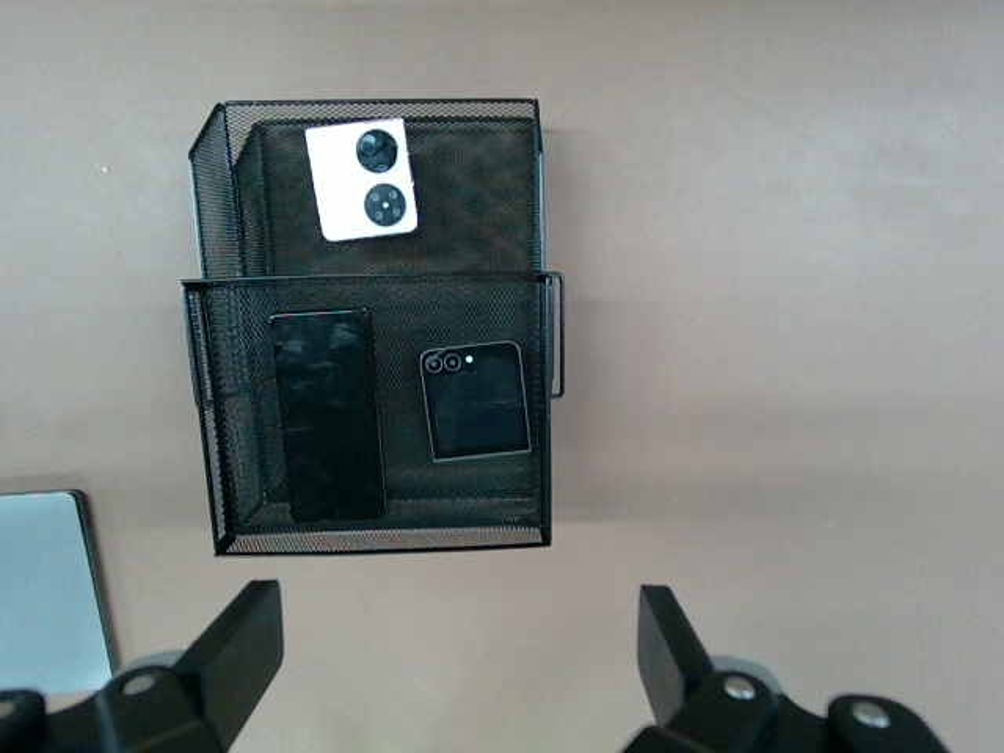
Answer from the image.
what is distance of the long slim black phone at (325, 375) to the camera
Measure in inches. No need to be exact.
Approx. 17 inches.

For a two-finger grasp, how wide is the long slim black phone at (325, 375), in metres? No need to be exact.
Approx. 0.07 metres.

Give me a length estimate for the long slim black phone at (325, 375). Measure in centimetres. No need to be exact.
Approx. 15 centimetres.

